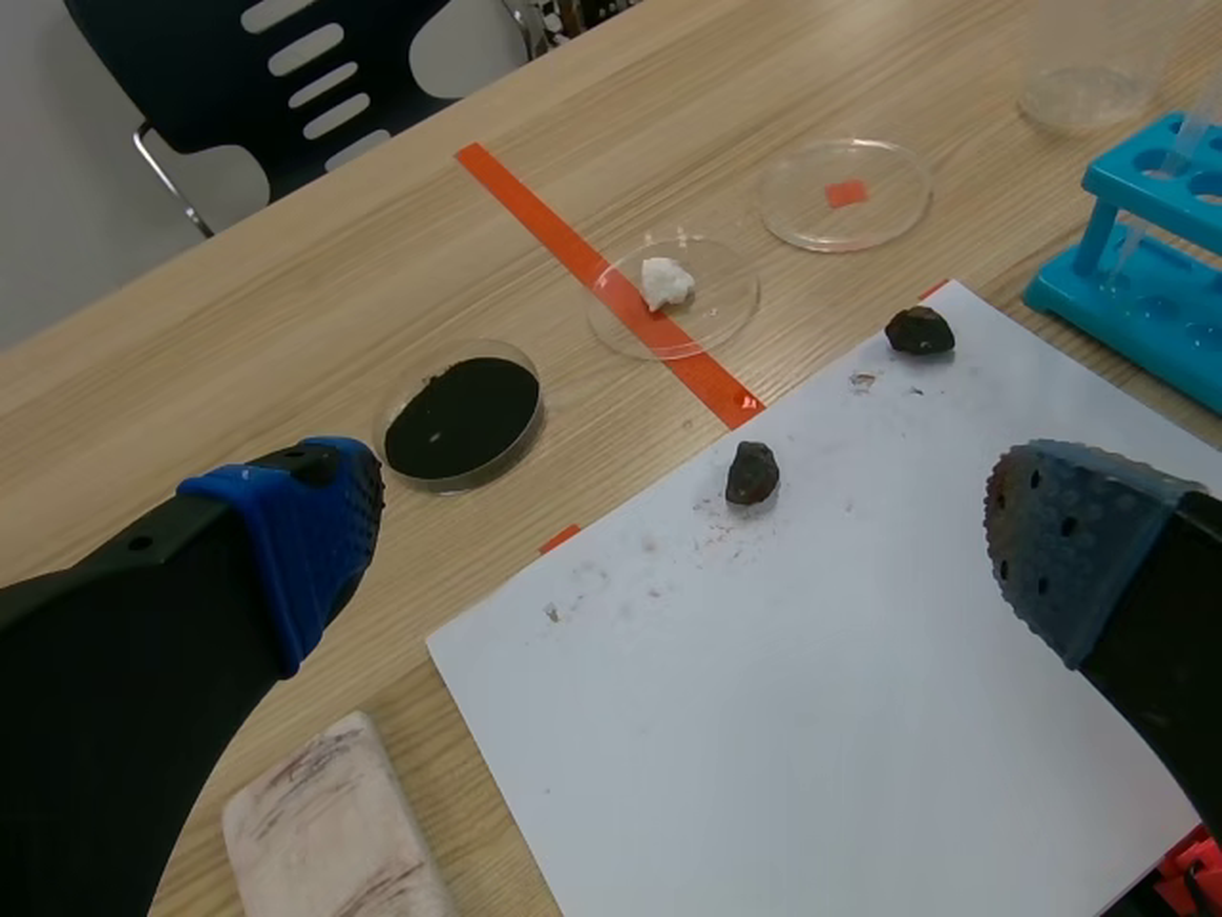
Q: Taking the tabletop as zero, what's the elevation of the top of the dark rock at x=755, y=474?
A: 19 mm
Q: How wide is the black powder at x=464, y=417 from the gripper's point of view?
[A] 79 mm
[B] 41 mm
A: [A]
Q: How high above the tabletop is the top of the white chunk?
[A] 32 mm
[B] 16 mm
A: [B]
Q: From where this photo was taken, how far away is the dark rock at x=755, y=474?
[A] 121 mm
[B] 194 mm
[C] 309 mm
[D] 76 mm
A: [C]
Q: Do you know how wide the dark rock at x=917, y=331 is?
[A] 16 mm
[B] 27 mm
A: [B]
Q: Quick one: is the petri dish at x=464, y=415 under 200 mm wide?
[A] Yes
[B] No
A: [A]
